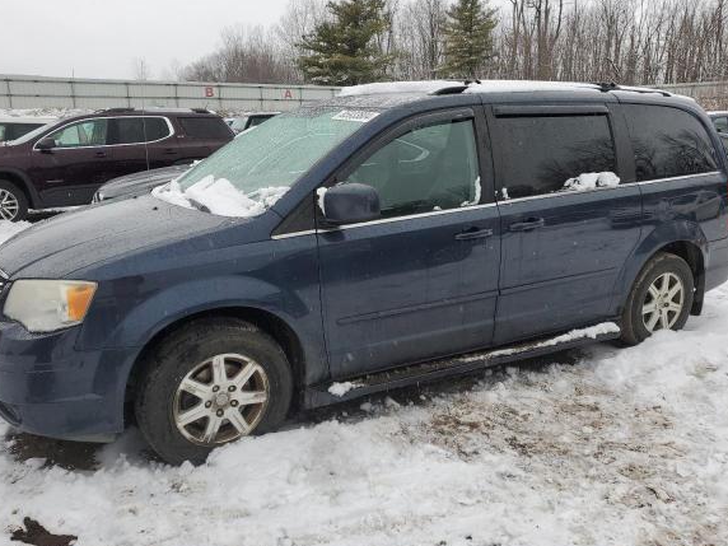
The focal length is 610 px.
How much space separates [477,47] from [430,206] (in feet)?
144

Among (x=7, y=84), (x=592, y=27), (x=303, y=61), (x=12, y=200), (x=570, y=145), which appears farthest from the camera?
(x=592, y=27)

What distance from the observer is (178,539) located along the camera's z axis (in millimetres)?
2484

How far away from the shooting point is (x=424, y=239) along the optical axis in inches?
131

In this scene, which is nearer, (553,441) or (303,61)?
(553,441)

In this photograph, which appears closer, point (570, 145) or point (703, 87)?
point (570, 145)

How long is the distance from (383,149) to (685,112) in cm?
261

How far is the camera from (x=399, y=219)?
3.31 metres

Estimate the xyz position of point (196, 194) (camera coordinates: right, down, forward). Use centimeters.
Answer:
(-99, -47, 359)

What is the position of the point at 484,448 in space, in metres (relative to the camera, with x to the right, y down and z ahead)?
(0.62, 0.91, 3.17)

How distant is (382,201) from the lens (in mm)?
3277

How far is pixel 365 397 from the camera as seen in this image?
370cm

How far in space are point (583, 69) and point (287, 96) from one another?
79.0 ft

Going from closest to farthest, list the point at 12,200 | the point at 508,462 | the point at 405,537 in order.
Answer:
the point at 405,537
the point at 508,462
the point at 12,200

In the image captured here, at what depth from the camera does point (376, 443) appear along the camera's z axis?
10.4 feet

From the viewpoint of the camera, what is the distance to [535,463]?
9.94 feet

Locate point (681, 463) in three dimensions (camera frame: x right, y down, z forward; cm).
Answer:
(157, 94, 304)

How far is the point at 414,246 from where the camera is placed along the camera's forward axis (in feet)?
10.8

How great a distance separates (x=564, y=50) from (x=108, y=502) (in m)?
52.2

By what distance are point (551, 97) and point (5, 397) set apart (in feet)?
11.5

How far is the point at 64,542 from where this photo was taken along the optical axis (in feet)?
8.06

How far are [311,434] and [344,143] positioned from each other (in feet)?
5.11

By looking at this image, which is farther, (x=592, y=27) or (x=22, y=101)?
(x=592, y=27)
